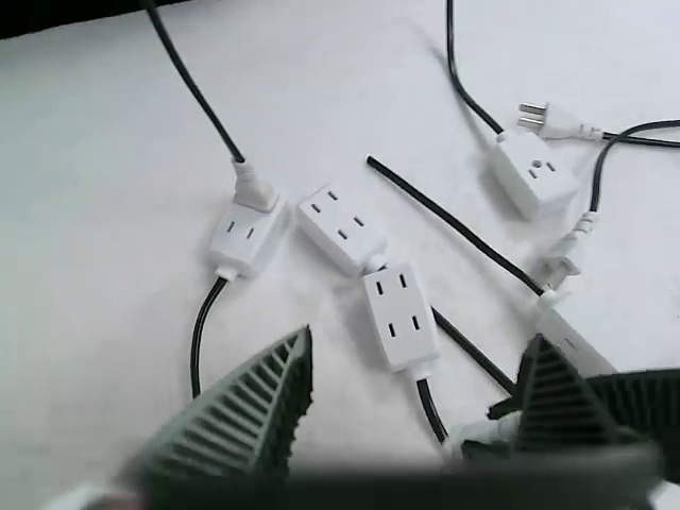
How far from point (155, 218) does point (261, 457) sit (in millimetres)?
185

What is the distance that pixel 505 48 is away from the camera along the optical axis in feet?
0.91

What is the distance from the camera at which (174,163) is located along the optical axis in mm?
260

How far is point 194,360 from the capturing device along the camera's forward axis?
0.22 metres

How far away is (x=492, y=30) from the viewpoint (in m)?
0.28

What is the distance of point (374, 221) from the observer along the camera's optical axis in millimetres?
236

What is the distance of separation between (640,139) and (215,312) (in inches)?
9.34

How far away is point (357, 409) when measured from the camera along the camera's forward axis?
8.34 inches

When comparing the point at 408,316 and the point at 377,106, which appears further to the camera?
the point at 377,106

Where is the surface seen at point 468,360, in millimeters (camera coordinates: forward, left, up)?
(219, -63, -50)

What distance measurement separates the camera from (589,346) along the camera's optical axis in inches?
8.23

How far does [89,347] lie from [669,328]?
27.0 cm

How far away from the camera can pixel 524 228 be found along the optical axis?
240 millimetres

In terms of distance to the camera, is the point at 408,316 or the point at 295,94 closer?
the point at 408,316

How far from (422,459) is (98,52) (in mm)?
282

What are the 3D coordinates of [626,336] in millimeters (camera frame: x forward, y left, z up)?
(220, -135, -39)

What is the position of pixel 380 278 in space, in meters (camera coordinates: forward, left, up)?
(0.224, -0.024, -0.014)

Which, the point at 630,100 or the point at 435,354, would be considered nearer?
the point at 435,354

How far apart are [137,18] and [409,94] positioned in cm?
17.6

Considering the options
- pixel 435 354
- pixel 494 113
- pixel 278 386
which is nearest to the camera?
pixel 278 386

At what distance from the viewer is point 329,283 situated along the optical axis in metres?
0.23

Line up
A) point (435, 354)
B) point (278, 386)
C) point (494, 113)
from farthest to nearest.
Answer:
point (494, 113) > point (435, 354) > point (278, 386)

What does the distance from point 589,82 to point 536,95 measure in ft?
0.10
